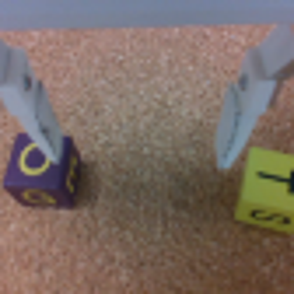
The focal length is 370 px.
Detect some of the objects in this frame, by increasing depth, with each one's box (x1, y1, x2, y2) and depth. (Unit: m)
yellow letter cube: [234, 147, 294, 231]; 0.202 m
purple letter cube: [4, 133, 80, 206]; 0.215 m

